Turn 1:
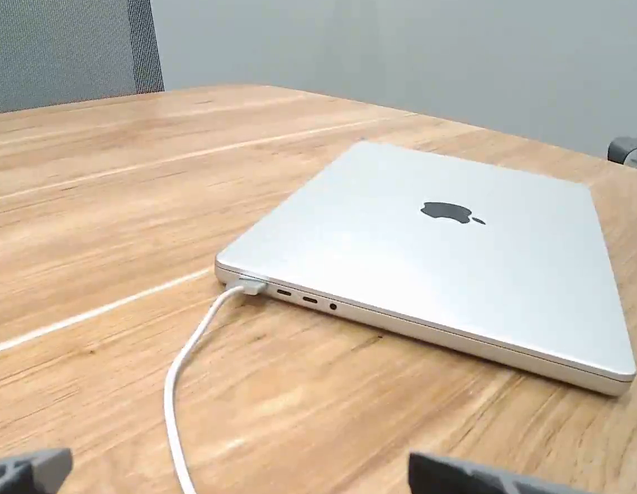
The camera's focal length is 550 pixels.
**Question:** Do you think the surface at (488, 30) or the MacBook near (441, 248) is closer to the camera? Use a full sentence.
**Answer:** Of the surface at (488, 30) and the MacBook near (441, 248), the one in front from the camera's view is the MacBook near (441, 248).

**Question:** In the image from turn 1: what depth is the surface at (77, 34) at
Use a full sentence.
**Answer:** The distance between the camera and the surface at (77, 34) comes out to 36.0 in.

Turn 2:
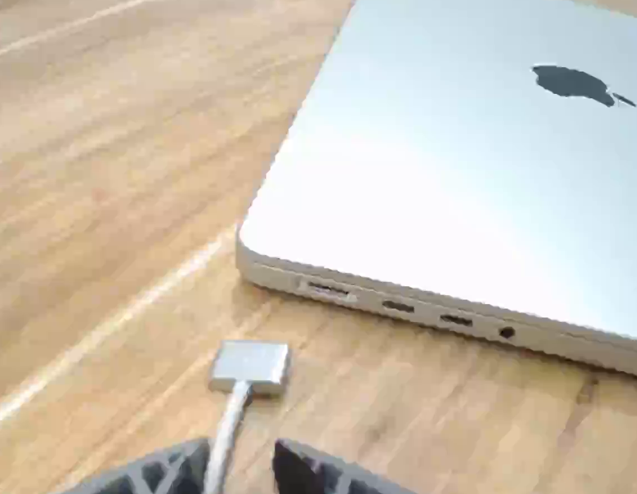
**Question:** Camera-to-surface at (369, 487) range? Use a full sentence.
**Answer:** Looking through the camera, the surface at (369, 487) is about 3.5 in away.

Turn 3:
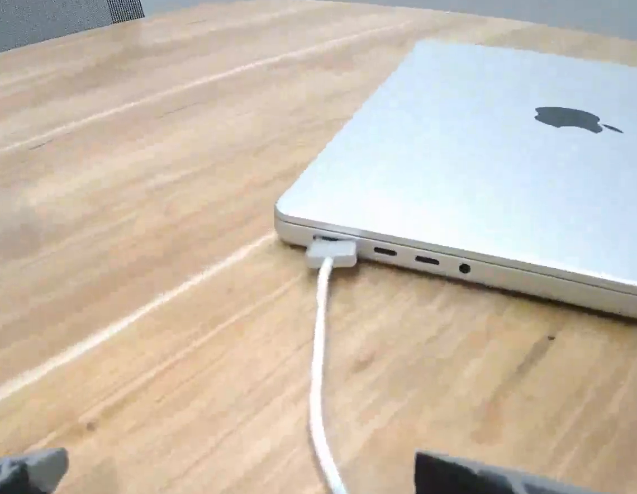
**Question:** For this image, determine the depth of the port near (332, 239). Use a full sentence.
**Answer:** The distance between the camera and the port near (332, 239) comes out to 8.0 in.

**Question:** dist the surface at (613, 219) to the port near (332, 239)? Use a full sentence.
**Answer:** A string stretched from the surface at (613, 219) to the port near (332, 239) would measure 4.2 in.

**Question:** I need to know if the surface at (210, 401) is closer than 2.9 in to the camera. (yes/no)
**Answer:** No.

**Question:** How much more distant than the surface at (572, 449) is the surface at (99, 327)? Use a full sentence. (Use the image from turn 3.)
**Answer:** Subtracting the depth of the surface at (572, 449) from that of the surface at (99, 327) gives 1.3 in.

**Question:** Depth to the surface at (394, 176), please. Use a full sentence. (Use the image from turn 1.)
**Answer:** The distance from the camera to the surface at (394, 176) is 18.4 in.

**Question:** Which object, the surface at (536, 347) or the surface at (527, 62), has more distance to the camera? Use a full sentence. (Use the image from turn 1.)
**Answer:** For the surface at (536, 347) versus the surface at (527, 62), the deeper object is the surface at (527, 62).

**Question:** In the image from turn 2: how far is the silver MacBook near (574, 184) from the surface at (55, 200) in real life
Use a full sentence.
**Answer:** The straight-line distance between the surface at (55, 200) and the silver MacBook near (574, 184) is 6.8 in.

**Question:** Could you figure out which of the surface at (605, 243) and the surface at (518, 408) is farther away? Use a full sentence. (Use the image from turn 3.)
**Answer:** Between the surface at (605, 243) and the surface at (518, 408), the object deeper in the scene is the surface at (605, 243).

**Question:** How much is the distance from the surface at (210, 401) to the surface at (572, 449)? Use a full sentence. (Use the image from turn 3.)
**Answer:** The distance from the surface at (210, 401) to the surface at (572, 449) is 3.8 in.

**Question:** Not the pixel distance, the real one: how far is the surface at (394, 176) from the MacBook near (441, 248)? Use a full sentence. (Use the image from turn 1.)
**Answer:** Measured point to point, the surface at (394, 176) and the MacBook near (441, 248) are 5.2 in apart.

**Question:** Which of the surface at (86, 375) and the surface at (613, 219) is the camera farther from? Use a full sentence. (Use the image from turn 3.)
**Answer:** Comparing how far the surface at (86, 375) and the surface at (613, 219) are from the camera, the farther is the surface at (613, 219).

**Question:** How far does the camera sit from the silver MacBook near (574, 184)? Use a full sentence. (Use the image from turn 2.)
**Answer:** The estimated depth of the silver MacBook near (574, 184) from the camera is 7.3 in.

